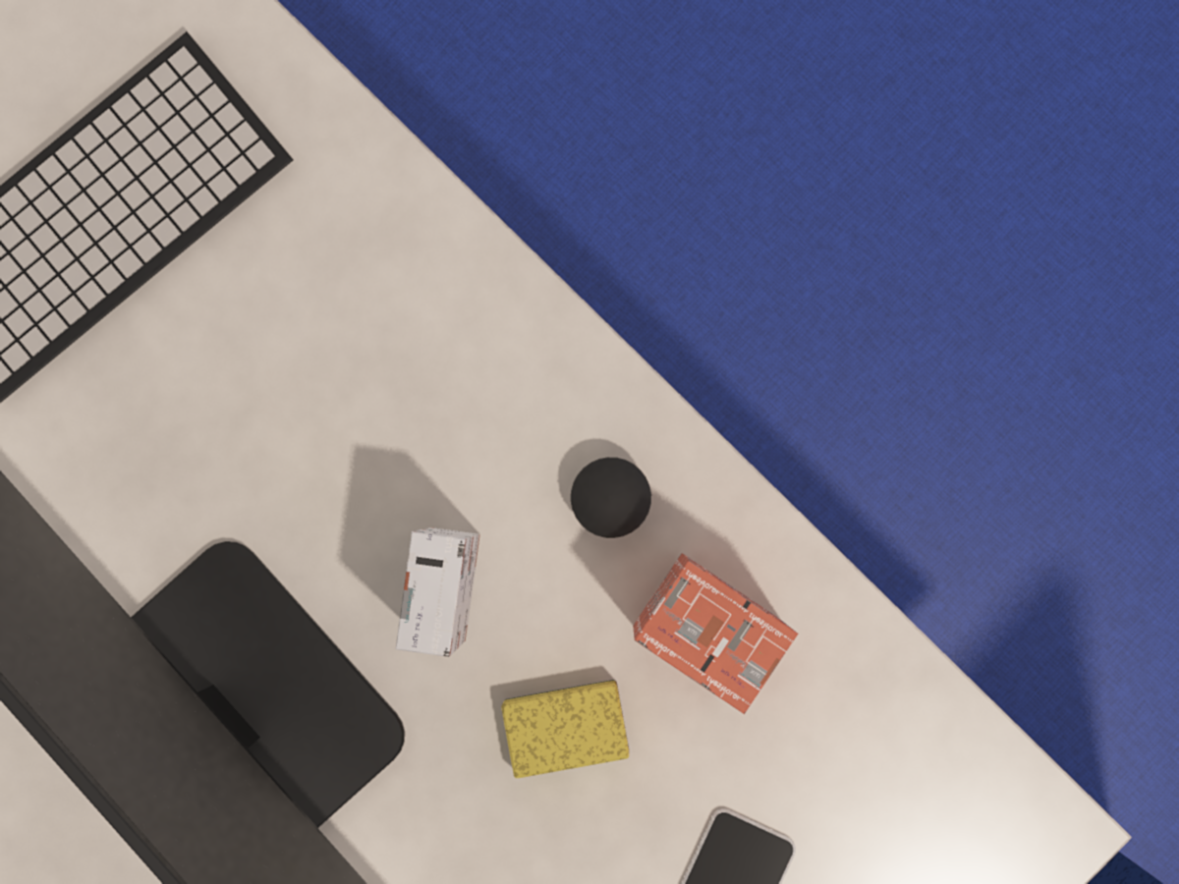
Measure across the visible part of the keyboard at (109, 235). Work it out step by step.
True size ≈ 13.2 cm
Edge pixels: (40, 152), (147, 281)
Size in pixels = √((147 - 40)² + (281 - 152)²) = 168 px
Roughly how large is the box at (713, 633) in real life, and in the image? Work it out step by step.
True size ≈ 10.1 cm
Edge pixels: (654, 594), (772, 673)
Size in pixels = √((772 - 654)² + (673 - 594)²) = 142 px
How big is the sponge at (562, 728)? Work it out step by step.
True size ≈ 9.0 cm
Edge pixels: (507, 739), (623, 718)
Size in pixels = √((623 - 507)² + (739 - 718)²) = 118 px
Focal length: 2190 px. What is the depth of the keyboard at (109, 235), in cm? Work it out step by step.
Distance from the camera = focal length · true size / size in pixels = 2190 · 13.2 / 168 = 172.1 cm
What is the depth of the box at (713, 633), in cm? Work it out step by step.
Distance from the camera = focal length · true size / size in pixels = 2190 · 10.1 / 142 = 155.8 cm
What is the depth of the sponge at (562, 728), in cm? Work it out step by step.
Distance from the camera = focal length · true size / size in pixels = 2190 · 9.0 / 118 = 167.0 cm
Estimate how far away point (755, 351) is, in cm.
239.1
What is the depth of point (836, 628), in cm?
170.9
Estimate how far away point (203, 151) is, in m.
1.709
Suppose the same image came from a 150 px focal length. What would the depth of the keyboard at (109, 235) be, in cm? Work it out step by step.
Distance from the camera = focal length · true size / size in pixels = 150 · 13.2 / 168 = 11.8 cm
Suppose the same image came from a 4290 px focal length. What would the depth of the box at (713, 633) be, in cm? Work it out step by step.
Distance from the camera = focal length · true size / size in pixels = 4290 · 10.1 / 142 = 305.1 cm
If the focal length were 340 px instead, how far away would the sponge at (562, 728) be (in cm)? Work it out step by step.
Distance from the camera = focal length · true size / size in pixels = 340 · 9.0 / 118 = 25.9 cm
